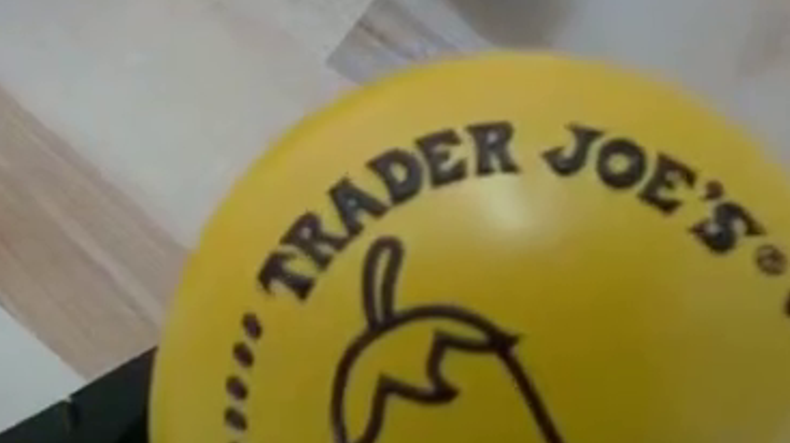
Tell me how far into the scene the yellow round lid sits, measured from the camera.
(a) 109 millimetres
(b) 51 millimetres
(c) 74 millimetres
(b) 51 millimetres

